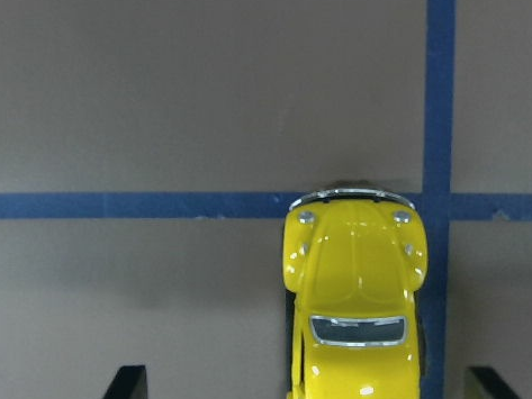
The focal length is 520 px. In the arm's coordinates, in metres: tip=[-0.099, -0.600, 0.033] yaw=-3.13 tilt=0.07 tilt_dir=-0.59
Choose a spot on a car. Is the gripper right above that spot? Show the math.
Car: pixel (354, 241)
Spot straight below the gripper: (302, 378)
Offset right in the image ~ 0.017 m
Offset up in the image ~ 0.040 m
Image right, in the arm's axes = (cos(yaw), sin(yaw)) = (cos(-3.13), sin(-3.13)) = (-1.000, -0.012)
Image up, in the arm's axes = (-sin(yaw), cos(yaw)) = (0.012, -1.000)
Move = offset right * image right + offset up * image up = 0.017 * (-1.000, -0.012) + 0.040 * (0.012, -1.000) = (-0.017, -0.040) m
Goal = tip + move = (-0.099, -0.600) + (-0.017, -0.040) = (-0.116, -0.640) m
Distance to move = sqrt((-0.017)**2 + (-0.040)**2) = 0.043 m
Lined up (within 0.02 m)? 0.043 >= 0.02, so no
